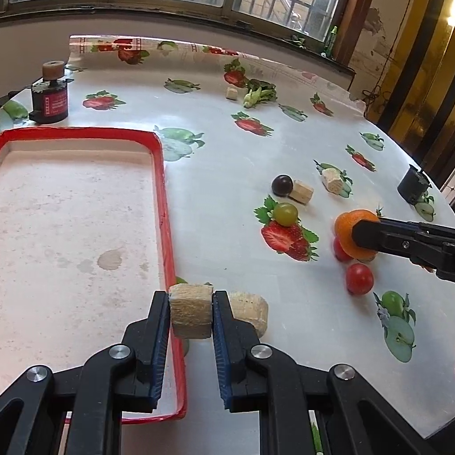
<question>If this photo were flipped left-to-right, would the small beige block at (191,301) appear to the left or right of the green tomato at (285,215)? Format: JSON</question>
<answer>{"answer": "right"}</answer>
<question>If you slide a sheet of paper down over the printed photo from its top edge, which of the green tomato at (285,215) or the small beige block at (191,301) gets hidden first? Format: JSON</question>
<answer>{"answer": "the green tomato"}</answer>
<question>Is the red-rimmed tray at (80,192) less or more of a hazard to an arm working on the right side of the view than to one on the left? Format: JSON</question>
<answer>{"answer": "less"}</answer>
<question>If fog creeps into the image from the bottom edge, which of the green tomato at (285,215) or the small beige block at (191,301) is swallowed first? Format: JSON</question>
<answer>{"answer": "the small beige block"}</answer>
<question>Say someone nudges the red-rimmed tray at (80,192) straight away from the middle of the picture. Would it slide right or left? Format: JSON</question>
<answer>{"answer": "left"}</answer>
